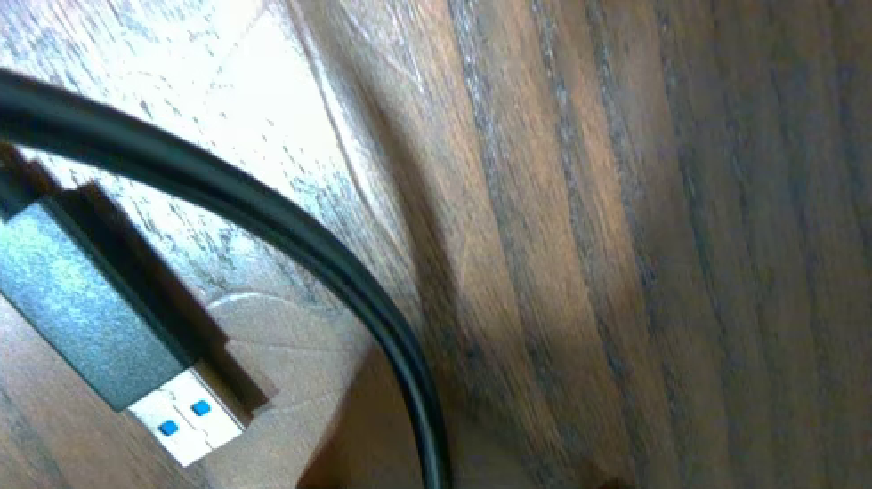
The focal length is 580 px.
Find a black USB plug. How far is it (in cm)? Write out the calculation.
Location: (50, 256)
Edge pixels: (27, 321), (118, 236)
Size in pixels = sqrt((118 - 27)**2 + (321 - 236)**2) = 125 px
Actual size ~ 1.6 cm
Distance from the camera = focal length * actual size / size in pixels = 580 * 1.6 / 125 = 7.4 cm
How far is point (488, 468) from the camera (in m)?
0.091
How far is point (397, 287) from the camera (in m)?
0.079
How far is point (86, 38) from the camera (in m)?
0.067
